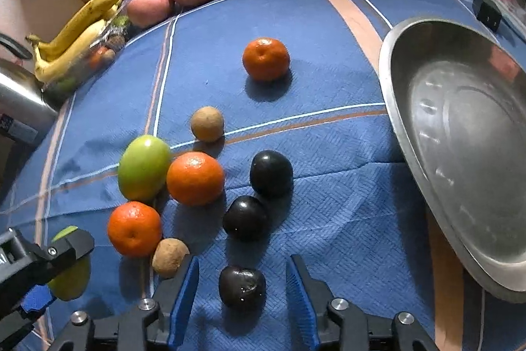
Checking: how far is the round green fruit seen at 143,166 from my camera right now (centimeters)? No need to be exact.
15 centimeters.

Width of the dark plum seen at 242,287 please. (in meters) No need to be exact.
0.03 meters, roughly.

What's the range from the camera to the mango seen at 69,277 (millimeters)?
That's 117 millimeters.

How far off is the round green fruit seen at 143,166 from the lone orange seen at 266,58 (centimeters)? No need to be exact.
~12 centimeters

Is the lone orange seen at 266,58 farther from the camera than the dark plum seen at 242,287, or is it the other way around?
The lone orange is further.

